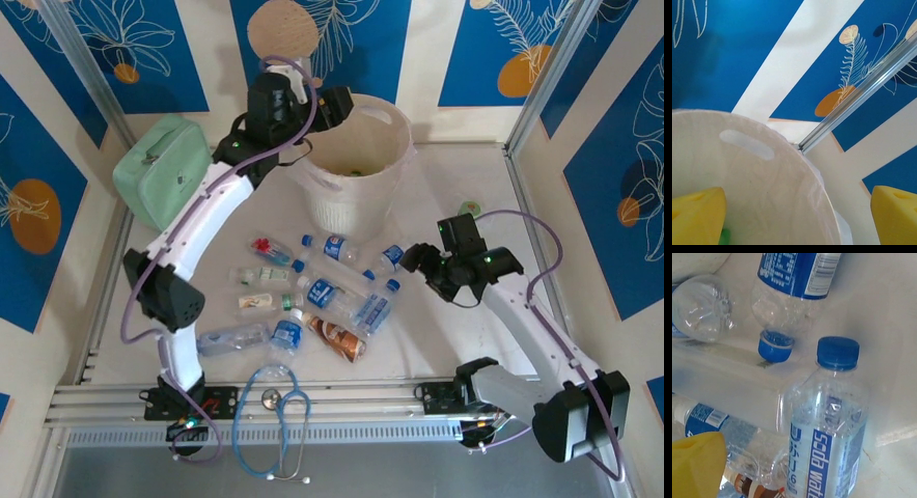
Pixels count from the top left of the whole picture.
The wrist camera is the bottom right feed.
- How far apart are the fingertips and the cloudy bottle located at (720, 385)?
A: 23 millimetres B: 46 millimetres C: 91 millimetres D: 182 millimetres
- D
